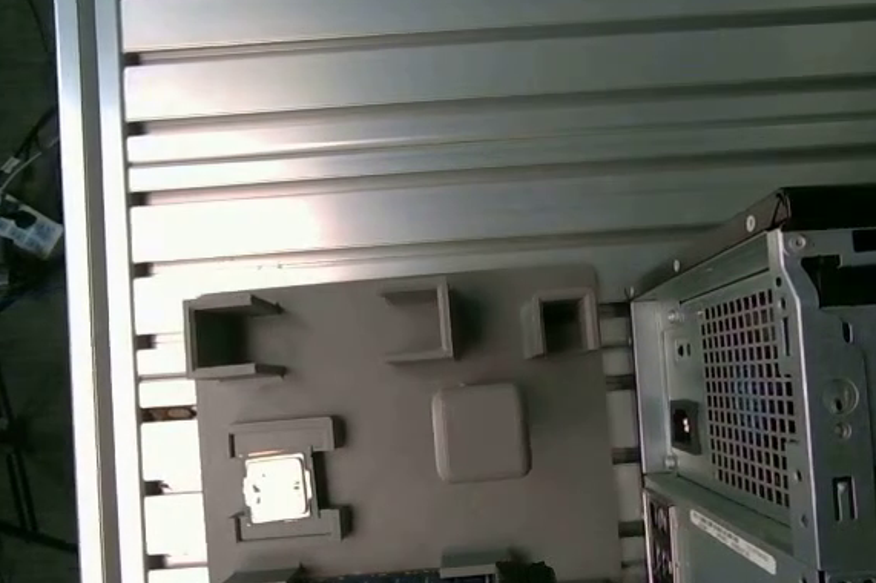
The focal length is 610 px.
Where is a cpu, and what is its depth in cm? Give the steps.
Location: (279, 490)
Edges: (243, 492), (310, 485)
Apparent size = sqrt((310 - 243)^2 + (492 - 485)^2) = 67 px
Real size: about 3.4 cm
Depth = focal length * real size / apparent size = 610 * 3.4 / 67 = 31.0 cm
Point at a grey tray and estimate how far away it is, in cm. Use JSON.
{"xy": [378, 441], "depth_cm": 32.4}
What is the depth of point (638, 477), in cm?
33.1
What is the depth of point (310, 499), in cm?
31.0
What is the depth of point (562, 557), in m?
0.322
